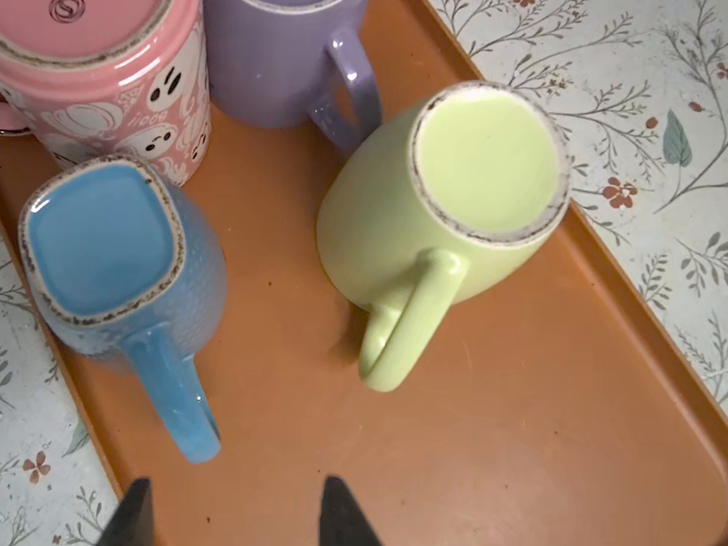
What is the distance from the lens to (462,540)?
26.8 centimetres

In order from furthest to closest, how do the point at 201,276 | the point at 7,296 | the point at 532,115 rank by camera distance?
the point at 7,296 → the point at 532,115 → the point at 201,276

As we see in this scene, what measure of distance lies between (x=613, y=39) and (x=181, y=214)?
0.307 m

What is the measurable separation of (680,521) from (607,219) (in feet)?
0.466

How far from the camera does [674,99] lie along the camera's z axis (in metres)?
0.351

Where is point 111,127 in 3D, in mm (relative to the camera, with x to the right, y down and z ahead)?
(-92, -49, 164)

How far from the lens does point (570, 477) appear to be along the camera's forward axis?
28.8 cm

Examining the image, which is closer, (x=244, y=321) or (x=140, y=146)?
(x=140, y=146)

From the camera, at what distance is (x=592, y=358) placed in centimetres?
30.2

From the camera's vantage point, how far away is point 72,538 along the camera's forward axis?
220mm

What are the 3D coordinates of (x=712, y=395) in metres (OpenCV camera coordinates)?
(0.172, 0.056, 0.322)

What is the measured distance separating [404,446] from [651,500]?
0.122 metres

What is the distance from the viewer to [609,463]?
294 mm

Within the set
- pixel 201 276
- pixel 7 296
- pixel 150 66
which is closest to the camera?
pixel 150 66

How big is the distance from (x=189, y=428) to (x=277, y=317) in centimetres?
8.8

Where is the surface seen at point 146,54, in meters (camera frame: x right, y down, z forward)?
(-0.070, -0.067, 0.147)

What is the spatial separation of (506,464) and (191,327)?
17.3 centimetres

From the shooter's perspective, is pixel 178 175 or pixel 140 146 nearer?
pixel 140 146

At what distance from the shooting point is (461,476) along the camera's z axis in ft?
0.894

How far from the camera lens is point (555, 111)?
0.328 metres

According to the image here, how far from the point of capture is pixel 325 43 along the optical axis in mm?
214

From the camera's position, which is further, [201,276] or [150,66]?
[201,276]

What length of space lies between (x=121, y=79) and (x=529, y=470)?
253 millimetres
